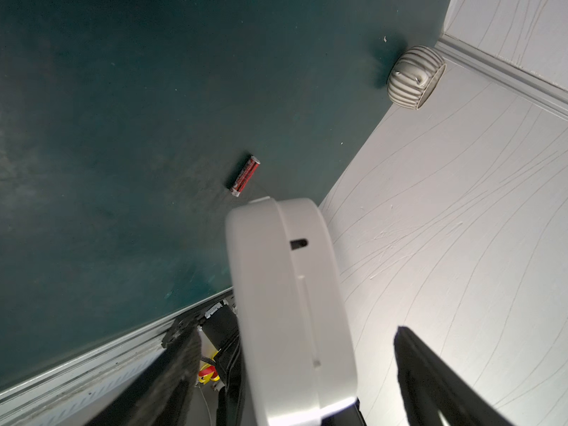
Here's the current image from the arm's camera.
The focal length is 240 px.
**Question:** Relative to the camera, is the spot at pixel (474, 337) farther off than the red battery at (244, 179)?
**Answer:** yes

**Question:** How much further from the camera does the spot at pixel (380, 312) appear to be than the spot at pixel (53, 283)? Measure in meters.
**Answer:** about 0.441 m

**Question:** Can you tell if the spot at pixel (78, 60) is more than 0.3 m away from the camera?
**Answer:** no

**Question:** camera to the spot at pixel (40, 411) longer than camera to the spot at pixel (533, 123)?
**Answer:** no

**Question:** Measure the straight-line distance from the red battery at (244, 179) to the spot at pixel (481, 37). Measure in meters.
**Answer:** about 0.654 m

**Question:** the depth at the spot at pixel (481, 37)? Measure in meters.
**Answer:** about 0.515 m

